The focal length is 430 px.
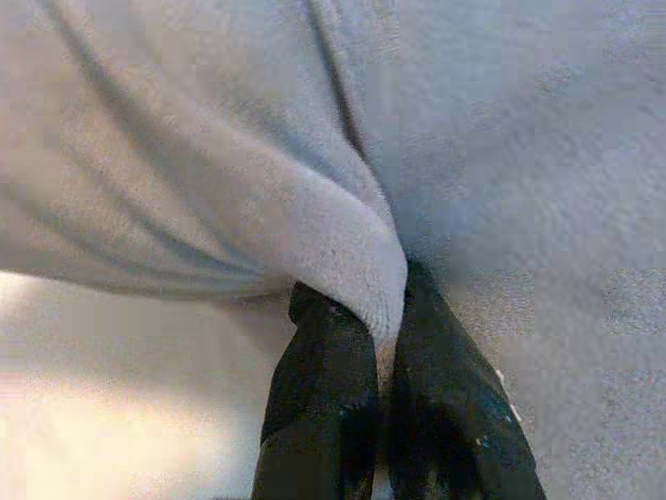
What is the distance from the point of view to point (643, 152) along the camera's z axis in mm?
71

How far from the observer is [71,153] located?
0.081 metres

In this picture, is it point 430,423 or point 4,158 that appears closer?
point 430,423

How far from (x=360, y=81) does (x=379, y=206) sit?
2.2 cm

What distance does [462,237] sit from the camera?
0.083 meters

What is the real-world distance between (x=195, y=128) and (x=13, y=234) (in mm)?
52

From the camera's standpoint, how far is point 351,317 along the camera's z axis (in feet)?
0.220

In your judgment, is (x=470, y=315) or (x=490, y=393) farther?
(x=470, y=315)

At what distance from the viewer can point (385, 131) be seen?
0.076m

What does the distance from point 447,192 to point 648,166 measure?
0.108ft

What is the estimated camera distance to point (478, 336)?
0.087m

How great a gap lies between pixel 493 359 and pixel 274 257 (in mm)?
47

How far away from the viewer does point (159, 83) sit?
7.1 centimetres

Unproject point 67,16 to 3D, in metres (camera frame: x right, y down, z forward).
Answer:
(-0.045, -0.040, 0.073)

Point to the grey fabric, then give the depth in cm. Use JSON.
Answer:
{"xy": [353, 252], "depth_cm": 7.0}

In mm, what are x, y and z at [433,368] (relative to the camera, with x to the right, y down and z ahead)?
(15, 17, 63)

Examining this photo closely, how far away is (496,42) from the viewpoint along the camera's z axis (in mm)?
70
